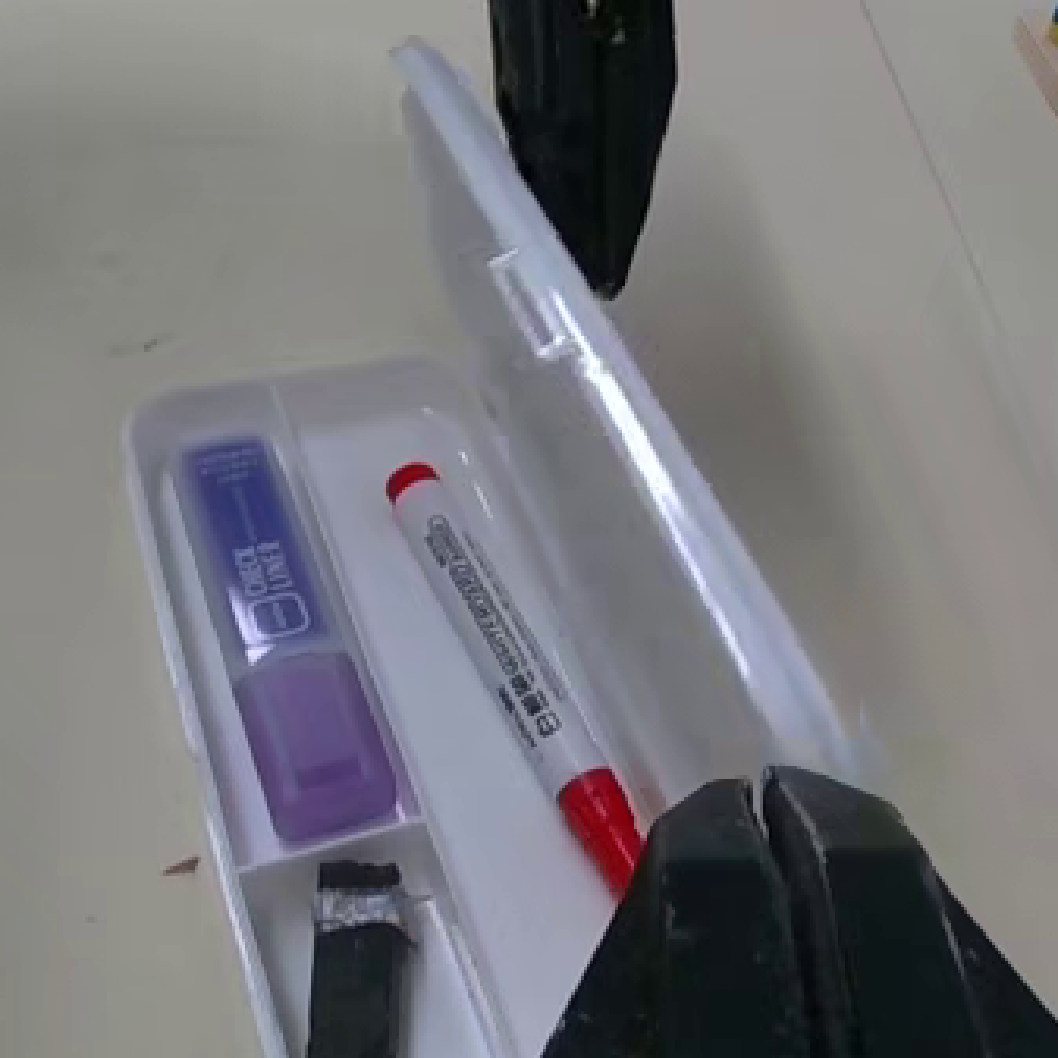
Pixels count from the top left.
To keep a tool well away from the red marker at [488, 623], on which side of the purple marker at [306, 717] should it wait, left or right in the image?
left
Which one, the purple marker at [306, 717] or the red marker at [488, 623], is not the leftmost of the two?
the red marker
